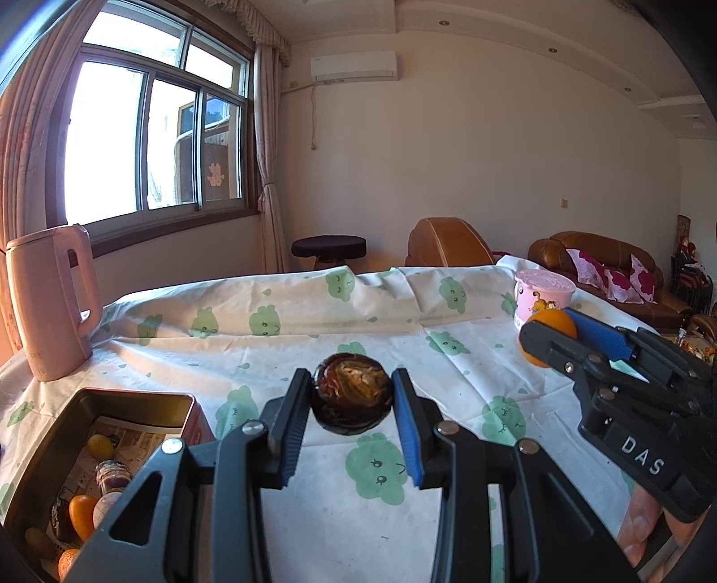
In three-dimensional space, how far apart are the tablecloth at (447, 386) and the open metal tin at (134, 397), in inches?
about 11.7 inches
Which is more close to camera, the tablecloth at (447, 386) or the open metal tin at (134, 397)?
the open metal tin
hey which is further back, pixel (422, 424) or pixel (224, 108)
pixel (224, 108)
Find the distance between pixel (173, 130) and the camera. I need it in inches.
about 46.5 inches
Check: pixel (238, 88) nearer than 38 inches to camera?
no
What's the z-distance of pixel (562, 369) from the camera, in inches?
about 3.8 inches
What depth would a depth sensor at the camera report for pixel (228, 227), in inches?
about 71.0 inches
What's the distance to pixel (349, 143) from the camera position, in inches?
about 85.2 inches
